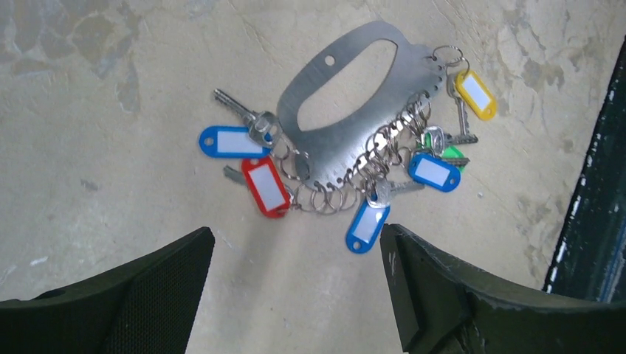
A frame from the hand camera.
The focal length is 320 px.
Question: What's the lateral misalignment of the yellow tag located at column 470, row 88 relative to the jaws?
Answer: 13.5 cm right.

Question: What distance lies between the blue-tagged key located at column 224, row 141 and the tips of the gripper?
Answer: 9.9 cm.

Question: Give the along-axis distance from the fingertip plane to the blue tag located at column 370, row 217.
Answer: 5.9 cm.

Question: Left or right: which way must the jaws travel to line up with the red tag located at column 270, row 195?
Answer: Left.

Question: Tell me the sideways distance I'd have to cover to line up with the blue tag located at column 370, row 217.
Answer: 4.8 cm right.

